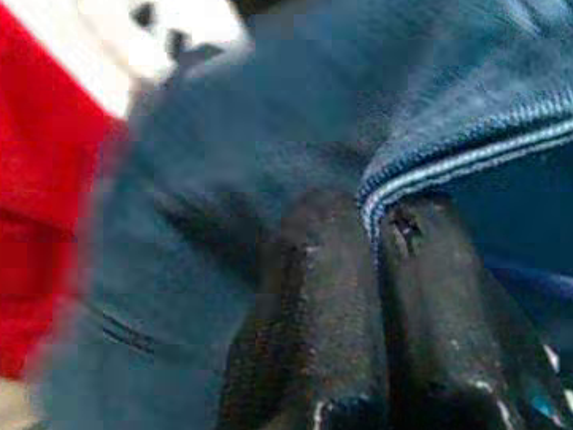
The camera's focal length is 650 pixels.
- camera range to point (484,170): 86 millimeters
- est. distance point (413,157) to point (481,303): 26 millimeters
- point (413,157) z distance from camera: 87 millimeters
